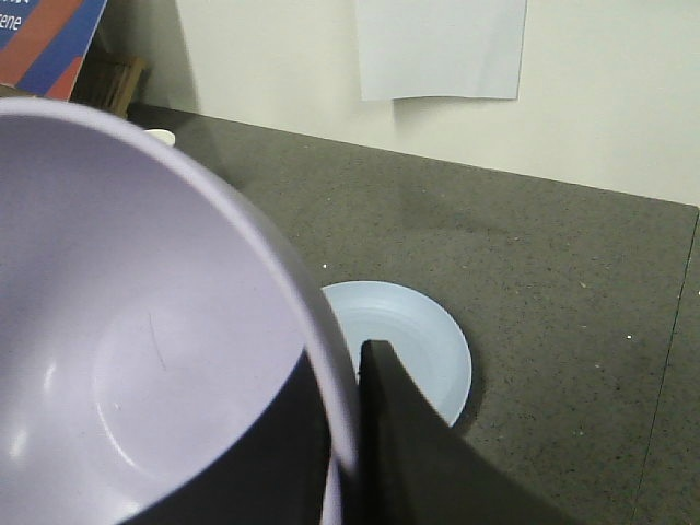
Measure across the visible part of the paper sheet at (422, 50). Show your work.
Physical span ≈ 20.6 cm
Endpoints: (359, 50), (521, 50)
Span in the image = 521 − 359 = 162 px
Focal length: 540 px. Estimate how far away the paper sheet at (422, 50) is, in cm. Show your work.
Distance from the camera = focal length × physical span / span in the image = 540 × 20.6 / 162 = 68.7 cm
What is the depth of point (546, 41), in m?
0.66
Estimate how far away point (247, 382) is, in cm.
14.6
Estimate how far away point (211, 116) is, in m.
1.07
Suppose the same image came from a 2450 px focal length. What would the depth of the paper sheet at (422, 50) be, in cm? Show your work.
Distance from the camera = focal length × physical span / span in the image = 2450 × 20.6 / 162 = 311.5 cm
